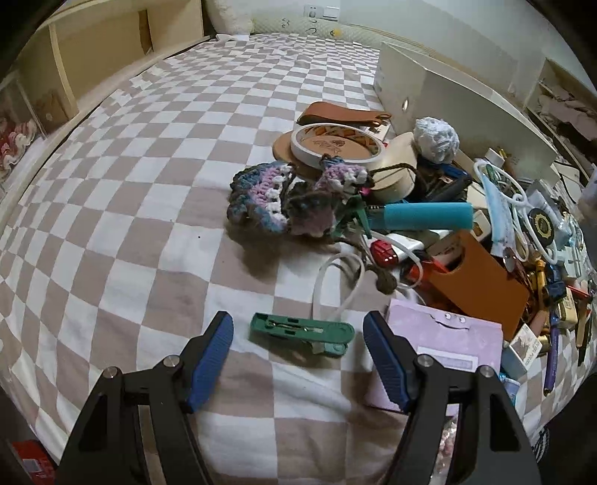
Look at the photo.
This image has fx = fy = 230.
Q: depth from camera for the green clip @ [301, 332]
a: 181 mm b: 64 mm c: 107 mm
A: c: 107 mm
Q: Could you estimate how much farther point [143, 159] is from the camera than point [434, 254]?
a: 84 mm b: 24 mm c: 36 mm d: 55 mm
A: c: 36 mm
Q: From the camera, how far is point [223, 403]?
a: 184 mm b: 93 mm
A: b: 93 mm
Q: Which is nearer in depth, point [429, 102] or point [468, 156]?
a: point [468, 156] b: point [429, 102]
A: b: point [429, 102]
Q: What's the z-distance of point [372, 112] from the camera?
a: 226 mm b: 139 mm
A: a: 226 mm
Q: Straight-line distance, point [143, 159] to the green clip @ [301, 332]?
a: 572 mm b: 221 mm c: 355 mm d: 137 mm
A: b: 221 mm
Q: From where this photo was taken, how far away is point [237, 145]?
a: 107 mm b: 203 mm
A: b: 203 mm
